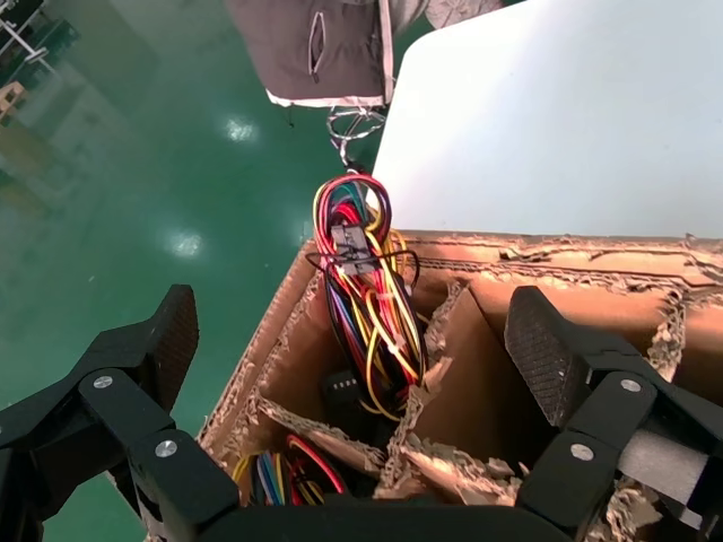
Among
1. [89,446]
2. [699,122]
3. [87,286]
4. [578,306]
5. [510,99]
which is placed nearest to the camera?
[89,446]

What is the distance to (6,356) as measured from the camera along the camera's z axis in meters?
2.368

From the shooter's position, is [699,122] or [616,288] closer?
[616,288]

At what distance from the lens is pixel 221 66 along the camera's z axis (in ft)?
9.650

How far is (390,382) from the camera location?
0.260m

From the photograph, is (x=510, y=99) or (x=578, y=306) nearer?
(x=578, y=306)

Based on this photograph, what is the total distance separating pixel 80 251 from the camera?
2.554 meters

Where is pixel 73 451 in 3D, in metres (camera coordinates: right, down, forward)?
(-0.059, 0.037, 0.096)

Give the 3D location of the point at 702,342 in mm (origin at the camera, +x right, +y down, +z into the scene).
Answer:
(134, 28, 202)

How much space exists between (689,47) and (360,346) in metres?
0.569

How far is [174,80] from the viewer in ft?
10.206

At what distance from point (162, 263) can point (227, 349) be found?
69.7cm

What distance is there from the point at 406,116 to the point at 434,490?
0.624 meters

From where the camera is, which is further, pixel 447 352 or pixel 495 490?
pixel 447 352

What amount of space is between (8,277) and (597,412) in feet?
11.243

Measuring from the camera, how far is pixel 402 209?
2.136 ft

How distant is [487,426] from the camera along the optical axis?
266 mm

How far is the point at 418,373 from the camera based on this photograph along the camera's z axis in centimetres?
22.1

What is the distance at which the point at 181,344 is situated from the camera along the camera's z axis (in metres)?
0.137

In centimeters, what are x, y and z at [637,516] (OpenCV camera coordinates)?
(8.7, 7.8, 16.0)

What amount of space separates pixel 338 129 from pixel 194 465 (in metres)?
1.687

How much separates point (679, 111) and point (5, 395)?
273.6 cm

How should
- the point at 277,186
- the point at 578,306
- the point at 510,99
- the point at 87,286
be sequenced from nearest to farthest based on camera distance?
the point at 578,306 → the point at 510,99 → the point at 277,186 → the point at 87,286
